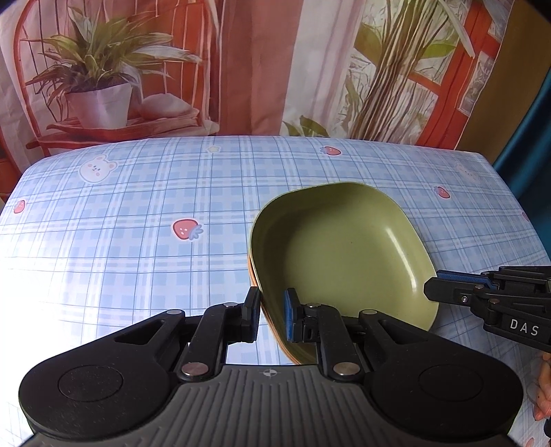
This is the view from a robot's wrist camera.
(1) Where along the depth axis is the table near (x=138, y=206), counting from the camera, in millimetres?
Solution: Approximately 240mm.
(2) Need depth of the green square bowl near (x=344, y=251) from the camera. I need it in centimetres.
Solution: 20.3cm from the camera.
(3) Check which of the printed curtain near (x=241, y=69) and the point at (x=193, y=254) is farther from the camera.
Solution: Looks like the printed curtain near (x=241, y=69).
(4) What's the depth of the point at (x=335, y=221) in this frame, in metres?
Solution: I'd estimate 0.213m.
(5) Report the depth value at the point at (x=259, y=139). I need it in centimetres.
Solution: Approximately 33.8cm.
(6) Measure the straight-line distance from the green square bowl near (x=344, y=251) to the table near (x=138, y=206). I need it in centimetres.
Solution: It's about 20.1cm.
